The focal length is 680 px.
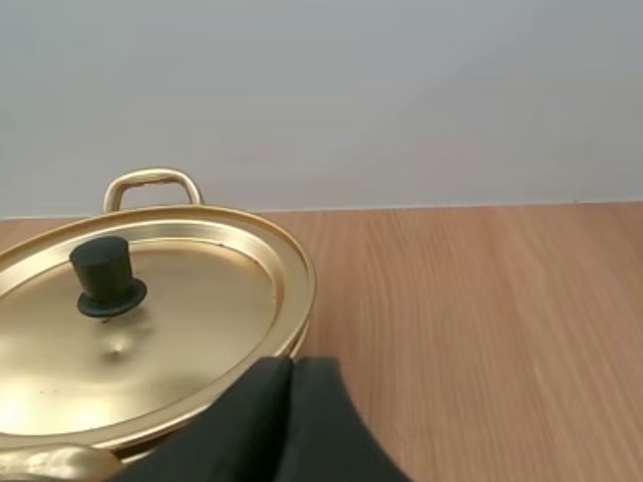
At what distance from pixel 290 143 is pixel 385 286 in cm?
13.6

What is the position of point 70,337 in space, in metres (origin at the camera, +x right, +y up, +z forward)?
(-0.100, -0.038, 0.278)

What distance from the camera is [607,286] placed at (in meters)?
0.387

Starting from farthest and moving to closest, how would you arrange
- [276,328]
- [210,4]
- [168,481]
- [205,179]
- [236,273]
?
1. [205,179]
2. [210,4]
3. [236,273]
4. [276,328]
5. [168,481]

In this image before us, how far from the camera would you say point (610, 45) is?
0.426 meters

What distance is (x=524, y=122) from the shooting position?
45.9 centimetres

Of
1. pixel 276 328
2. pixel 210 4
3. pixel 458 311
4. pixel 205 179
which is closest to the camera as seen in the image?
pixel 276 328

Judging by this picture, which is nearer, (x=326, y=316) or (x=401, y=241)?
(x=326, y=316)

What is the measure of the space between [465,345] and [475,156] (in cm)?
17.1

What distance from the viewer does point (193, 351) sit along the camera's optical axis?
0.861ft

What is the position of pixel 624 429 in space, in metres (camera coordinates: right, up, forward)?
(0.135, -0.084, 0.294)

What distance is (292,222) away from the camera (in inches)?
19.51

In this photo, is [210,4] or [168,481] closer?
[168,481]

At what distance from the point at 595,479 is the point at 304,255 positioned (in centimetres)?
15.5

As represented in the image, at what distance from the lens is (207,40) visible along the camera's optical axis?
1.474ft

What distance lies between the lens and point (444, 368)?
0.342 m

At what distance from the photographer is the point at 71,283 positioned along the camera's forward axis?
314 mm

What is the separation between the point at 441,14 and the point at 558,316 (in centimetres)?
20.4

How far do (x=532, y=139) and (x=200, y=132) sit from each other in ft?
0.775

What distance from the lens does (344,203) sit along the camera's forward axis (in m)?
0.506

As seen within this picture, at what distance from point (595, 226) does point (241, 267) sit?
0.853 feet

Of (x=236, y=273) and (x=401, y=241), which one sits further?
(x=401, y=241)

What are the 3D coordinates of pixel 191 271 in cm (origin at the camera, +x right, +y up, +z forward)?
(-6.0, -1.4, 31.8)
